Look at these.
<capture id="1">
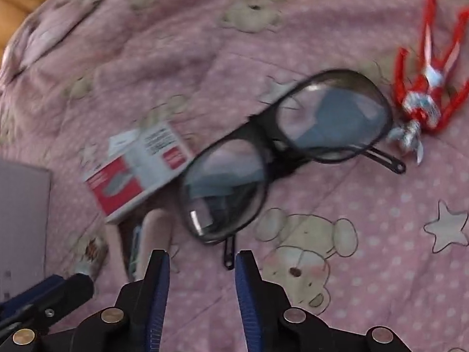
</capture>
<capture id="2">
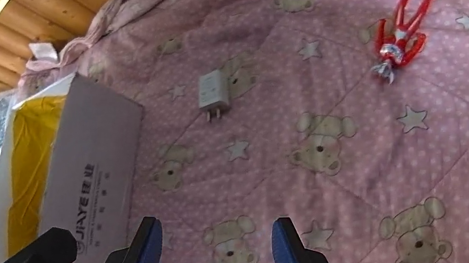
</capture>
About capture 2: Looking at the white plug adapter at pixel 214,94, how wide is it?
approx. 1.4 inches
